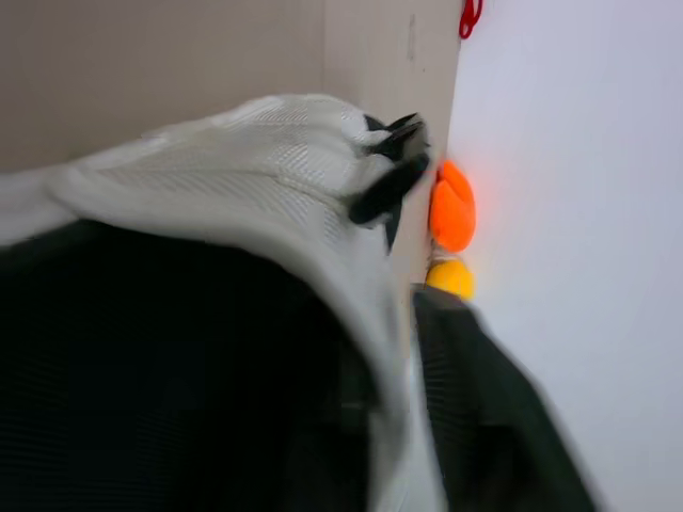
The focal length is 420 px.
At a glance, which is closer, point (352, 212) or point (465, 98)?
point (352, 212)

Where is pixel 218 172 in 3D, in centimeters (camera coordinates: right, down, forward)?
(-2.3, -1.6, 7.7)

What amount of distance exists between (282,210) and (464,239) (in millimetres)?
435

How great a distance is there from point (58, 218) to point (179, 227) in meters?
0.020

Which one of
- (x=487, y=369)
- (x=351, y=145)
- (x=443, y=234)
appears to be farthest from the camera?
(x=443, y=234)

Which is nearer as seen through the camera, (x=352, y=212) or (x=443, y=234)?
(x=352, y=212)

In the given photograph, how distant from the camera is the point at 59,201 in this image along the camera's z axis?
6.9 cm

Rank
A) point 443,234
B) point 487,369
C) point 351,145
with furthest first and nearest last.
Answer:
point 443,234
point 351,145
point 487,369

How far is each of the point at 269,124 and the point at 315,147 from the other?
14mm

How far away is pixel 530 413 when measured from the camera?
0.203 ft

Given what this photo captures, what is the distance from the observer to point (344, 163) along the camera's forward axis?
0.091 meters

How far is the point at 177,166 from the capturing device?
0.077 m

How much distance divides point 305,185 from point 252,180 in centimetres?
1.0

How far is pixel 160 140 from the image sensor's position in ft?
0.265

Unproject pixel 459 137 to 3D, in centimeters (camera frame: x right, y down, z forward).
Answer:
(13.7, -14.2, 49.0)

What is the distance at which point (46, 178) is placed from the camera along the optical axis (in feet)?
0.235

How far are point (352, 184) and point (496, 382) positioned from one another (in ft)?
0.153

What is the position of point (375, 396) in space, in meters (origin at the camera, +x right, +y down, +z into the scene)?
(0.006, 0.024, 0.073)

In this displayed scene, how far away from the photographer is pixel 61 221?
0.225 feet

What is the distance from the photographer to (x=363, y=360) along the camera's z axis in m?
0.072

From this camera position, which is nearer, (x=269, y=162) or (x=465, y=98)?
(x=269, y=162)

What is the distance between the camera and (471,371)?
66 millimetres
